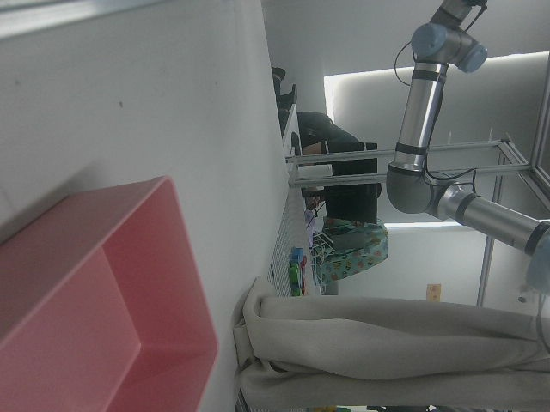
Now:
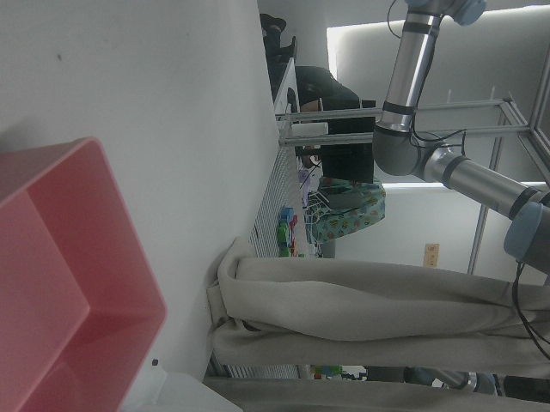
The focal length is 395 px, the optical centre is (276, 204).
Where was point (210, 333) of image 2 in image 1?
[237, 375]
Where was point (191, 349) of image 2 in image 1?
[220, 392]
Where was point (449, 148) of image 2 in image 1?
[459, 186]
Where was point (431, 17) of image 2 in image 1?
[439, 65]
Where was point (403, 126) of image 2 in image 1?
[416, 166]
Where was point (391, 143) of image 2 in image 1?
[405, 182]
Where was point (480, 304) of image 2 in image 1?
[506, 338]
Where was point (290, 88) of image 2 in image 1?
[293, 133]
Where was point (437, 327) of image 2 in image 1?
[466, 363]
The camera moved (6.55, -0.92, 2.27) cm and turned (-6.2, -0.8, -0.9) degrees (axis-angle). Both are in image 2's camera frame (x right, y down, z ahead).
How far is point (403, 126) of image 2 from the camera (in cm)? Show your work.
Match in image 1: (416, 166)
Lens distortion: small
Corrected for the turn = (416, 166) rotated by (6.2, 0.8, 0.9) degrees = (426, 124)
Shift in x = 426 - 403 = 23 px
Pixels from centre = 426 - 276 = 150 px
Depth = (focal length × move right - pixels from centre × move ahead) / shift = (395 × 6.55 - 150 × 2.27) / 23 = (2587.25 - 340.5) / 23 = 2246.75 / 23 = 97.7 cm
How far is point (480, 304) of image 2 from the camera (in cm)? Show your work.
Match in image 1: (506, 338)
Lens distortion: small
Corrected for the turn = (506, 338) rotated by (6.2, 0.8, 0.9) degrees = (505, 296)
Shift in x = 505 - 480 = 25 px
Pixels from centre = 505 - 276 = 229 px
Depth = (focal length × move right - pixels from centre × move ahead) / shift = (395 × 6.55 - 229 × 2.27) / 25 = (2587.25 - 519.83) / 25 = 2067.42 / 25 = 82.7 cm
